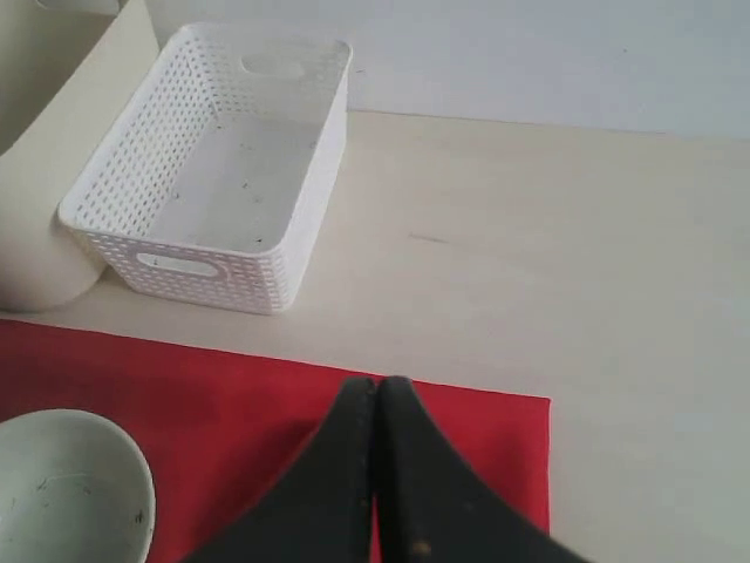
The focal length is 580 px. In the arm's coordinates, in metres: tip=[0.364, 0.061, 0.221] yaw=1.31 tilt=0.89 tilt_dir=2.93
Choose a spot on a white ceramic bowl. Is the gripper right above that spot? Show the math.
White ceramic bowl: at (76, 486)
Going straight down, the gripper lands at: (393, 535)
Gap right in the image ≈ -0.184 m
Gap up in the image ≈ 0.025 m
Image right, in the arm's axes = (cos(yaw), sin(yaw)) = (cos(1.31), sin(1.31)) = (0.258, 0.966)
Image up, in the arm's axes = (-sin(yaw), cos(yaw)) = (-0.966, 0.258)
Move = gap right × image right + gap up × image up = -0.184 × (0.258, 0.966) + 0.025 × (-0.966, 0.258) = (-0.072, -0.171) m
Goal = tip + move = (0.364, 0.061) + (-0.072, -0.171) = (0.292, -0.110) m
Distance to move = √((-0.072)² + (-0.171)²) = 0.186 m
Lined up (within 0.02 m)? 0.186 ≥ 0.02, so no
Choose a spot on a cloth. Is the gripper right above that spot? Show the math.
Cloth: at (219, 421)
Going straight down, the gripper lands at: (393, 535)
Gap right in the image ≈ -0.107 m
Gap up in the image ≈ 0.064 m
Image right, in the arm's axes = (cos(yaw), sin(yaw)) = (cos(1.31), sin(1.31)) = (0.258, 0.966)
Image up, in the arm's axes = (-sin(yaw), cos(yaw)) = (-0.966, 0.258)
Move = gap right × image right + gap up × image up = -0.107 × (0.258, 0.966) + 0.064 × (-0.966, 0.258) = (-0.089, -0.087) m
Goal = tip + move = (0.364, 0.061) + (-0.089, -0.087) = (0.275, -0.026) m
Distance to move = √((-0.089)² + (-0.087)²) = 0.124 m
Lined up (within 0.02 m)? 0.124 ≥ 0.02, so no
